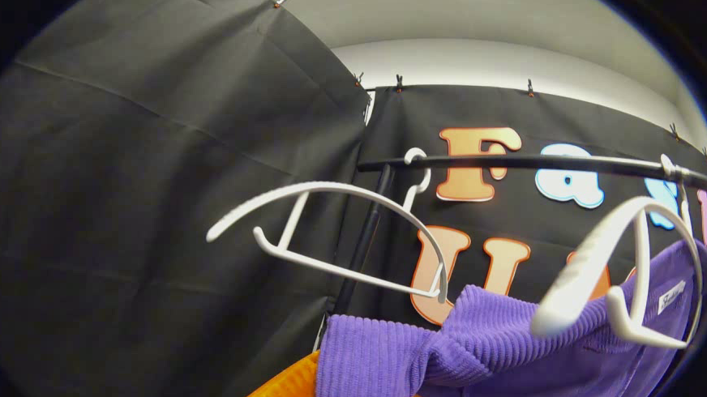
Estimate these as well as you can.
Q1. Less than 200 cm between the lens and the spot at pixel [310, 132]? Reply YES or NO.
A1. YES

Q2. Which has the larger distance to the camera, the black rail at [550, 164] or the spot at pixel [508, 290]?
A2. spot at pixel [508, 290]

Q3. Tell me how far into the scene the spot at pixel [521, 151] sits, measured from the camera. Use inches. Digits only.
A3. 27.3

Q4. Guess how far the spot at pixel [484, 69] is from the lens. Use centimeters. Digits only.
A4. 164.0

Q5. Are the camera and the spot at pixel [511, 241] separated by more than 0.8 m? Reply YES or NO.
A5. NO

